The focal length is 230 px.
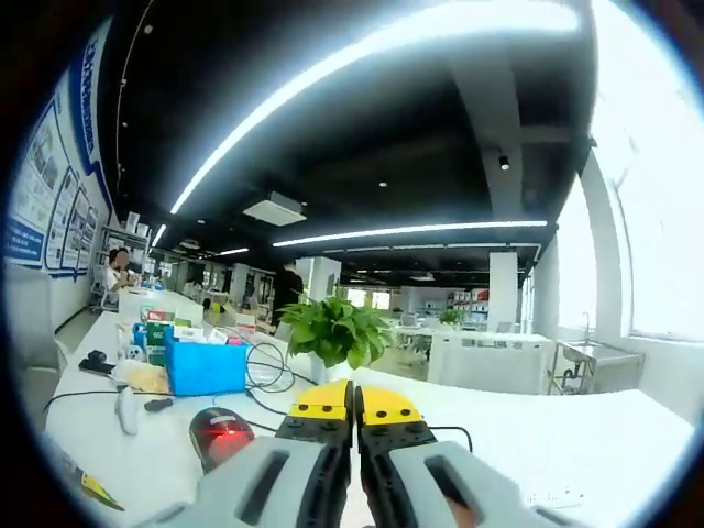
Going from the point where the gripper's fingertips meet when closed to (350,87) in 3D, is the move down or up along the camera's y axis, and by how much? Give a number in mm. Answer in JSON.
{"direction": "up", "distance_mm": 1671}

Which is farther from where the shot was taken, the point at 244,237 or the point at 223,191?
the point at 244,237

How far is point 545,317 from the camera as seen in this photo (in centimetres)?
355.0

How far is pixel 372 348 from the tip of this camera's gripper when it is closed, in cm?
57.9

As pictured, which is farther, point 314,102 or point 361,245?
point 361,245

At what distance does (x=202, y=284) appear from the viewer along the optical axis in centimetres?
504.5

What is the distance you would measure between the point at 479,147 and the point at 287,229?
401.6cm

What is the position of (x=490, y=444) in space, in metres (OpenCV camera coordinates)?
(0.275, 0.383, 0.353)

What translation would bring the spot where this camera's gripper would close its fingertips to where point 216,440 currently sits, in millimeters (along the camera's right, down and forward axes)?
(-184, 140, 46)

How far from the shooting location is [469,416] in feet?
1.70

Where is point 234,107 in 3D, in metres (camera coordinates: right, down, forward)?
(-1.340, -1.687, 1.666)

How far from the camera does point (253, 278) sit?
5.00 m

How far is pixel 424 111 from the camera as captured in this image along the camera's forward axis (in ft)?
5.76

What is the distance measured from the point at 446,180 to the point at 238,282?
4.74m

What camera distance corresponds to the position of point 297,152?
2.51m

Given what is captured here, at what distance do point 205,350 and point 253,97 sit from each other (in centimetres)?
228.8

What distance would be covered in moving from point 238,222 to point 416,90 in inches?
178.52

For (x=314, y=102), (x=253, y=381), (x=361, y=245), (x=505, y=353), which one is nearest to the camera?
(x=253, y=381)

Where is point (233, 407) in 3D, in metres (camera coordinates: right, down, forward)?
(-0.321, 0.332, 0.432)

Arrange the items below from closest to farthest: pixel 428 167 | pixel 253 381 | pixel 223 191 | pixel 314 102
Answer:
1. pixel 253 381
2. pixel 314 102
3. pixel 428 167
4. pixel 223 191

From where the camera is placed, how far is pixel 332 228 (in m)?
4.57

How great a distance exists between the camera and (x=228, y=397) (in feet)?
1.54

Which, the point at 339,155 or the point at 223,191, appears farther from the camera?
the point at 223,191

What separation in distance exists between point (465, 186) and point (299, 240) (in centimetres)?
350.6

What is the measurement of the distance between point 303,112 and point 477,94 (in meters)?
1.66

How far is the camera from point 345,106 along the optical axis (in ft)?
5.90

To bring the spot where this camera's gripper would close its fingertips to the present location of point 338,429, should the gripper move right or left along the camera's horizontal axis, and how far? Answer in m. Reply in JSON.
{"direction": "left", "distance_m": 0.021}
